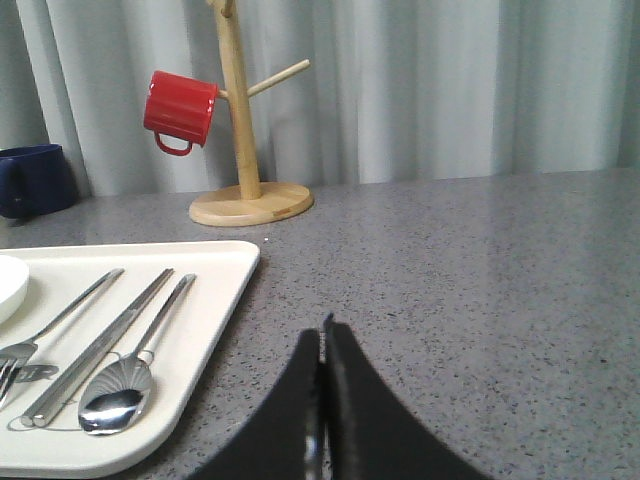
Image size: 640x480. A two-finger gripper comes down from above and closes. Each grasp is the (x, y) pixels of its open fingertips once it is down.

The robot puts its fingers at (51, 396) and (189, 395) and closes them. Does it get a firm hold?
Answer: No

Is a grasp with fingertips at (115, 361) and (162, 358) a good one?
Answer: Yes

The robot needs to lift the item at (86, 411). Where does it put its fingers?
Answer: [[129, 342], [169, 340]]

